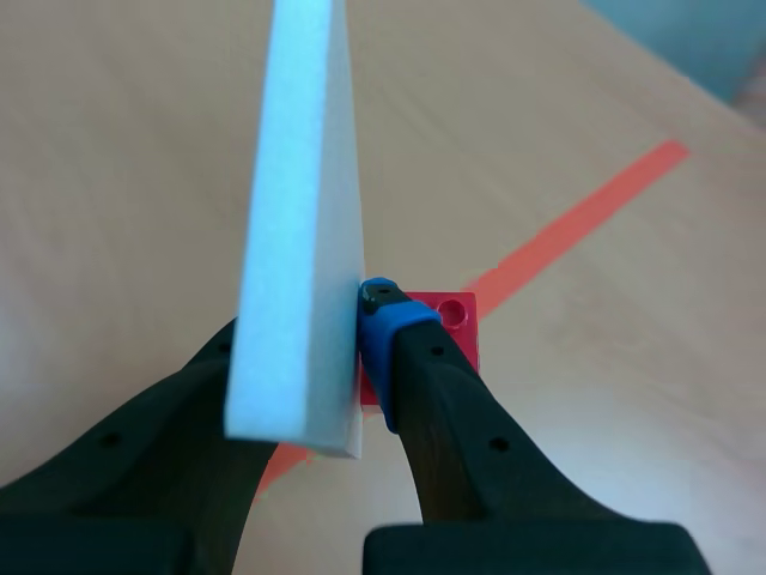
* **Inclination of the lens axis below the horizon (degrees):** 59°
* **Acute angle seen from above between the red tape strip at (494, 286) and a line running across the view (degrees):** 40°
